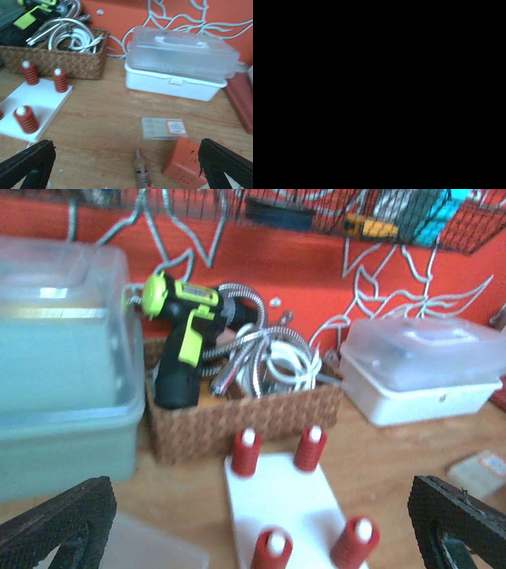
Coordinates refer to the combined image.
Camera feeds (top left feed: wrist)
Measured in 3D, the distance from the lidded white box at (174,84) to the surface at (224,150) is 0.345 metres.
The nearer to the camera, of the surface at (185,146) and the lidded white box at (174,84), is the surface at (185,146).
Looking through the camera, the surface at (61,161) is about 0.278 metres away.
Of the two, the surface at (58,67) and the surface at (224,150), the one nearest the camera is the surface at (224,150).
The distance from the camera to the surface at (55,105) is 0.347 metres.
